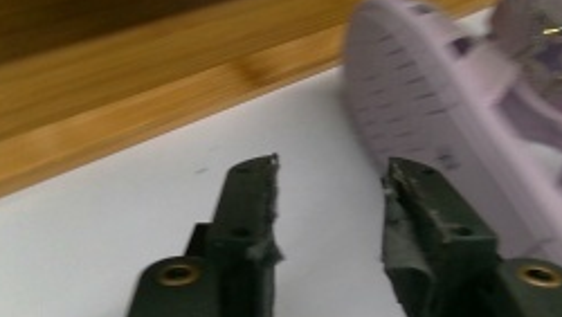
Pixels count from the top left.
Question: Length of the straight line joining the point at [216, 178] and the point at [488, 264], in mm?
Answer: Just about 147 millimetres.

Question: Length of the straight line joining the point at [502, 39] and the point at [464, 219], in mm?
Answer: Just about 190 millimetres.

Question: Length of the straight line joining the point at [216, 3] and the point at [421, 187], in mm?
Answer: Just about 236 millimetres.

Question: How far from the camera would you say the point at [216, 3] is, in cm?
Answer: Somewhere near 29.7 centimetres.

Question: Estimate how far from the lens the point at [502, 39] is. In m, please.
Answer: 0.240 metres.

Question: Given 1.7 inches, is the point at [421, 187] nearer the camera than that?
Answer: No.

